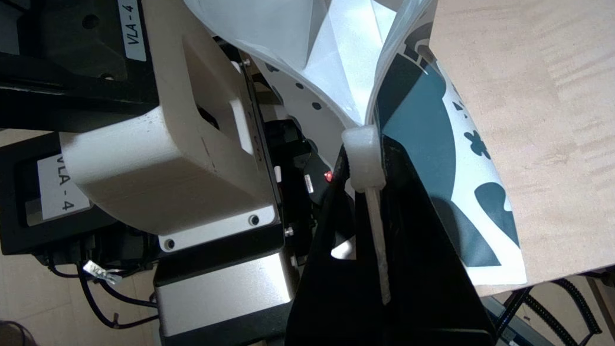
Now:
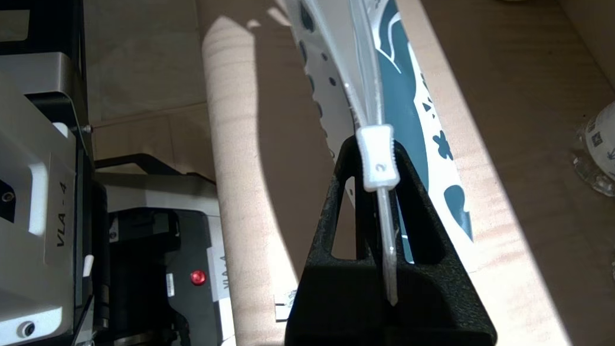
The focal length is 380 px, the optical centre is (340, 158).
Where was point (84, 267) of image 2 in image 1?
[275, 175]
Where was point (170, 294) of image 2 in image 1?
[310, 191]
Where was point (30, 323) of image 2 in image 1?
[254, 216]
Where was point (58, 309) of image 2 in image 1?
[270, 206]
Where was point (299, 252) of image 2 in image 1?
hidden
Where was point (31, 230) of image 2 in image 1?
[245, 150]
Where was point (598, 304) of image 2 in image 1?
out of view
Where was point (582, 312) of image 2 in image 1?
out of view
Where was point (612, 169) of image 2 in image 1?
out of view
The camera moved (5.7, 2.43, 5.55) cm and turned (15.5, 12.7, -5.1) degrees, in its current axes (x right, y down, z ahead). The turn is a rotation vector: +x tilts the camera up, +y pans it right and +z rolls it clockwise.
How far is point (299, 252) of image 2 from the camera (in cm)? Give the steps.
In image 1: hidden, so can't triangulate
Depth ~ 25.1 cm
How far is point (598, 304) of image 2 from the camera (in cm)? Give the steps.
In image 1: out of view, so can't triangulate
Depth ~ 26.0 cm
